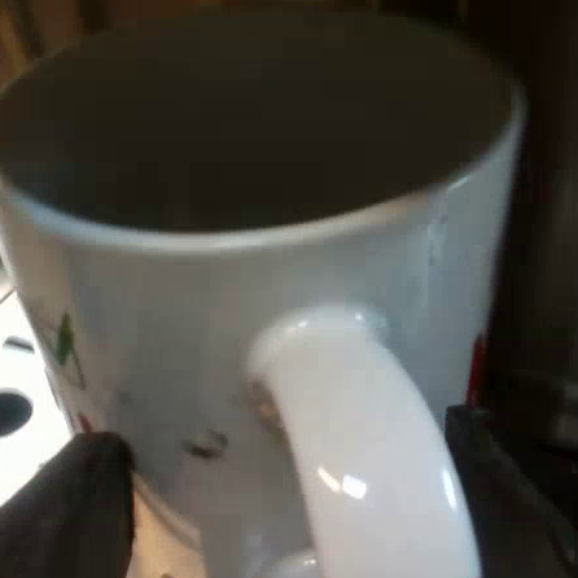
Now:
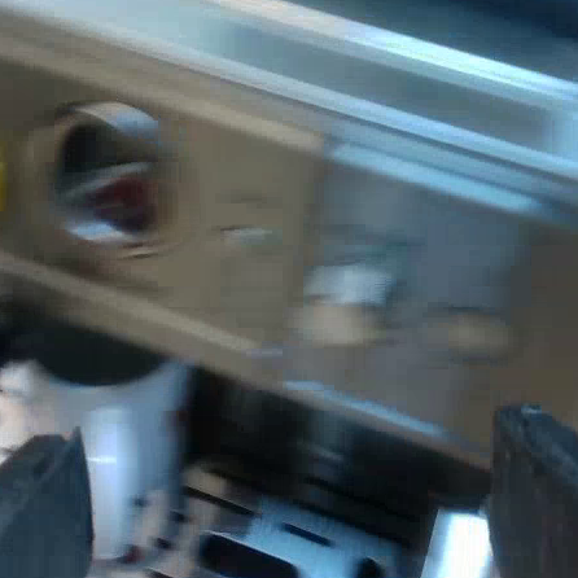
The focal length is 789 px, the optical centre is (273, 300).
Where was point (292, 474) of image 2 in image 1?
out of view
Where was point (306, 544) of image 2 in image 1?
out of view
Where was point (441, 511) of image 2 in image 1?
out of view
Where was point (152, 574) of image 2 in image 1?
out of view
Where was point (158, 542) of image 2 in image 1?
out of view
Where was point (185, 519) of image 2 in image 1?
out of view
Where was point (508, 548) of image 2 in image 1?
on the gripper
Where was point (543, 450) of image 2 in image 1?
on the gripper
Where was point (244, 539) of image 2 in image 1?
out of view
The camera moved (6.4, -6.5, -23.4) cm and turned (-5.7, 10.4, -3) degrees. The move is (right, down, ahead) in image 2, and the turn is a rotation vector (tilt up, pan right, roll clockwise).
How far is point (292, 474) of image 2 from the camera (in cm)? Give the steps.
In image 1: out of view, so can't triangulate
Depth by eye ~ 43.5 cm
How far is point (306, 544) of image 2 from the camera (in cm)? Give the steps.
In image 1: out of view, so can't triangulate
Depth by eye ~ 40.9 cm
